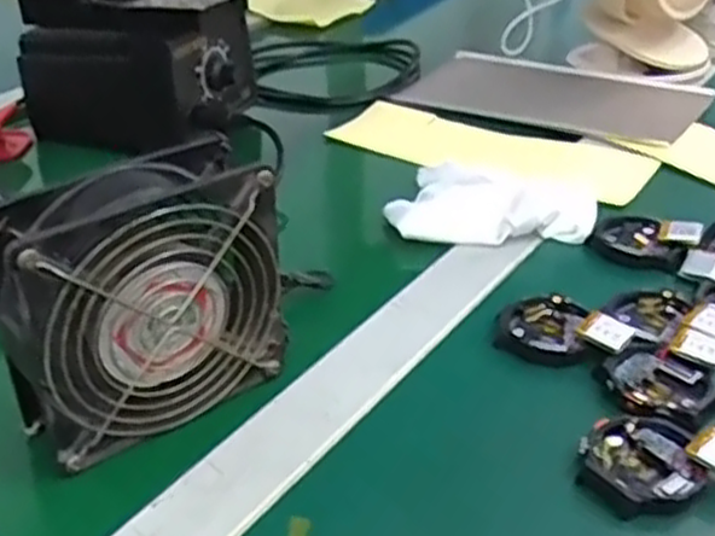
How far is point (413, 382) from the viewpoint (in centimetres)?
44.0

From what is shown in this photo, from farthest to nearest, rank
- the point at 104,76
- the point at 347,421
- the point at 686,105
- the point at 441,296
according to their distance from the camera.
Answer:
the point at 686,105 > the point at 104,76 > the point at 441,296 > the point at 347,421

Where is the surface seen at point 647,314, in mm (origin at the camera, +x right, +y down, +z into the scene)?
(158, 25, 481)

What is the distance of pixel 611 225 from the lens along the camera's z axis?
561 mm

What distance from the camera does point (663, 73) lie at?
2.578ft

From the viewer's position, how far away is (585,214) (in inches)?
22.47

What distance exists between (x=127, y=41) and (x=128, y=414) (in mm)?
345

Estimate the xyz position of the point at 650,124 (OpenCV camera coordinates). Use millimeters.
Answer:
(266, -130, 804)

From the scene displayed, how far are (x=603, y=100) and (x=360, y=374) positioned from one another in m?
0.49

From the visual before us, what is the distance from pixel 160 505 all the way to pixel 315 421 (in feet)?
0.27

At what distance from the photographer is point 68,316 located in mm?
353

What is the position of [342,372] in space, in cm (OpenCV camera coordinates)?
(-0.8, 5.2, 43.9)

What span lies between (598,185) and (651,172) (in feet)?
0.15

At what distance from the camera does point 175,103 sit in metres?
0.65

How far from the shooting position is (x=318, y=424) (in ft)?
1.34

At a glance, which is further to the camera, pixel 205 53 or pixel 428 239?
pixel 205 53

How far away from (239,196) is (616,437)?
19.8 centimetres

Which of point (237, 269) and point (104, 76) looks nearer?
point (237, 269)

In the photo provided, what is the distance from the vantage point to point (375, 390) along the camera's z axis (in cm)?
42.9

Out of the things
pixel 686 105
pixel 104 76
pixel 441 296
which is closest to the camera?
pixel 441 296

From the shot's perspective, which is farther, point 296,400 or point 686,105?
point 686,105

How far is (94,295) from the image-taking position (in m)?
0.36

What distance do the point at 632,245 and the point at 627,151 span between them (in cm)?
14.9
